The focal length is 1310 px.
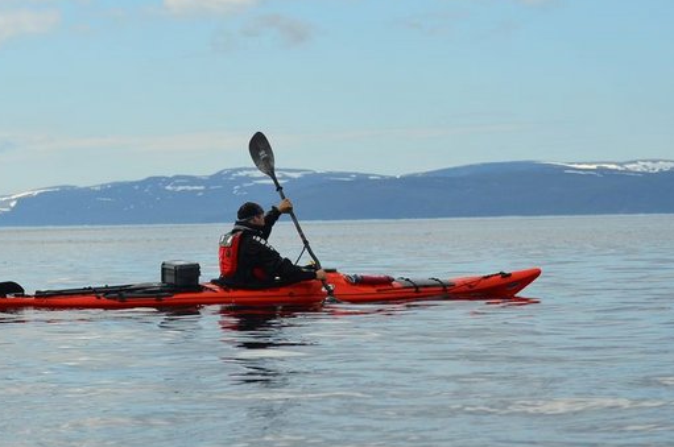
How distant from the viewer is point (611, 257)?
208ft

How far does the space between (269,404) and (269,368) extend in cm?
330

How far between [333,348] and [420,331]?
3.14m

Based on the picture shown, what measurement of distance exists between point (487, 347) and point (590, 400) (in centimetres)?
584

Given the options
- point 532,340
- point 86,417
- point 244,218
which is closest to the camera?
point 86,417

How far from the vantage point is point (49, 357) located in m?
19.2

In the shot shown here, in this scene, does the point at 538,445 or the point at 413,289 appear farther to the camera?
the point at 413,289

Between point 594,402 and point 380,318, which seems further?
point 380,318

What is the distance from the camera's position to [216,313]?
25.5 meters

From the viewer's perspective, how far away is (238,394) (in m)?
14.8

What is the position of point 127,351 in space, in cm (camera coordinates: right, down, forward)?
(-320, 195, 1993)

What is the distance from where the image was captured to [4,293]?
2700 centimetres

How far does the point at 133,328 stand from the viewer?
23633 millimetres

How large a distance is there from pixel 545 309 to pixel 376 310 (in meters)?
3.84

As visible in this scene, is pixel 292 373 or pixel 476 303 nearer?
pixel 292 373

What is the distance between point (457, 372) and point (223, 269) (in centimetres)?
997

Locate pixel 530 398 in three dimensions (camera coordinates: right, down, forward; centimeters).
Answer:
(205, 186, 1401)

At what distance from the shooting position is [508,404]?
13.7 metres

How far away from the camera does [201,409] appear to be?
13675 mm

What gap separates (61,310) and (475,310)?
847 cm

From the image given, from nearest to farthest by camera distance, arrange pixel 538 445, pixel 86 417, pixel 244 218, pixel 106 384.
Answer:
pixel 538 445
pixel 86 417
pixel 106 384
pixel 244 218

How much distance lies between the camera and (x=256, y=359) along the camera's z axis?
18380mm

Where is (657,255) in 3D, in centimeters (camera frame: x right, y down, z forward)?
(1587, 157, 6594)
